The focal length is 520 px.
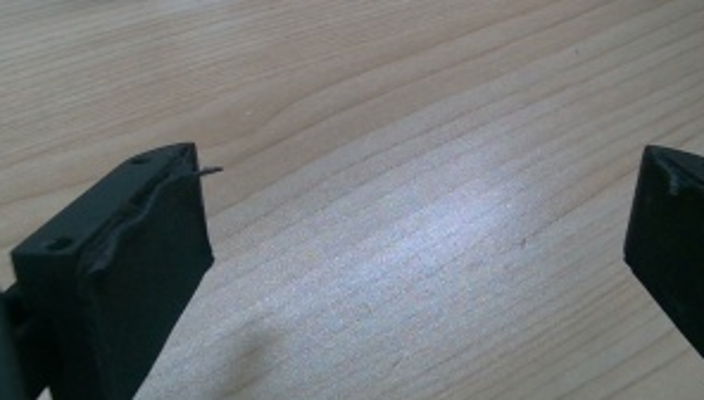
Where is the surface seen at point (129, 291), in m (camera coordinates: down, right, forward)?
(0.013, -0.032, 0.077)

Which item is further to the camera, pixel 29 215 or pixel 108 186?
pixel 29 215

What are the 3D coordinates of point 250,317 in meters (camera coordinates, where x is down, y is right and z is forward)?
(0.030, -0.026, 0.136)

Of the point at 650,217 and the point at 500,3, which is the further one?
the point at 500,3

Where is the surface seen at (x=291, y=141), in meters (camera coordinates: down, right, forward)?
(-0.018, -0.018, 0.161)

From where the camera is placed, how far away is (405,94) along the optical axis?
17.2 centimetres

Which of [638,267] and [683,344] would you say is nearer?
[638,267]

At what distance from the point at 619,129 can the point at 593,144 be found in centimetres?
1.3

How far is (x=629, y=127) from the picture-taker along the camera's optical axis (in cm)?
17.0

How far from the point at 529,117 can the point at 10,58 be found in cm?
17.2

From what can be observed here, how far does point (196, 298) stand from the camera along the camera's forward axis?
0.14 m

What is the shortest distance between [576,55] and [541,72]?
18 millimetres

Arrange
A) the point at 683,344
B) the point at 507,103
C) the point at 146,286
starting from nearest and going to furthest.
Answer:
the point at 146,286, the point at 683,344, the point at 507,103

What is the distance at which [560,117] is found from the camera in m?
0.17

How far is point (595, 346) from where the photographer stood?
13.4 centimetres

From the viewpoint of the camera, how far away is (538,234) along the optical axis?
14.9 centimetres

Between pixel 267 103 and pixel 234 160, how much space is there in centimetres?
2.3

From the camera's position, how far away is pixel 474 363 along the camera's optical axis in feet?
0.43

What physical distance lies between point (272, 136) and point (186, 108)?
0.03 m

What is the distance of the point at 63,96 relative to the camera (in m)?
0.17

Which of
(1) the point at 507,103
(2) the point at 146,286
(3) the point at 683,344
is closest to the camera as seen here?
(2) the point at 146,286

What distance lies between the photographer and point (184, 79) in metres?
0.17
